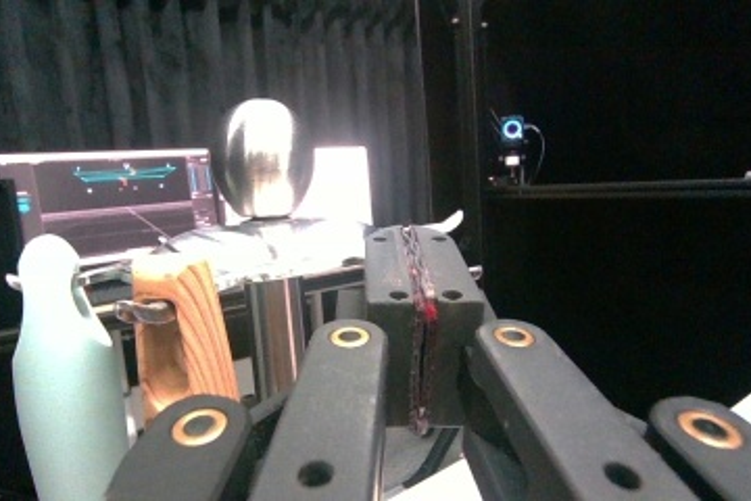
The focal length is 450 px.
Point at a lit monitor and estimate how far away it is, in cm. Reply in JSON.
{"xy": [109, 197], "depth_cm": 141.7}
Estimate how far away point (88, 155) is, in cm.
138.5
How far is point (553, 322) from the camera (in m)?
1.390
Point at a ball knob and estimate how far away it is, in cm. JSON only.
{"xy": [261, 157], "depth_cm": 12.8}
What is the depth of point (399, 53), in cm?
256.3
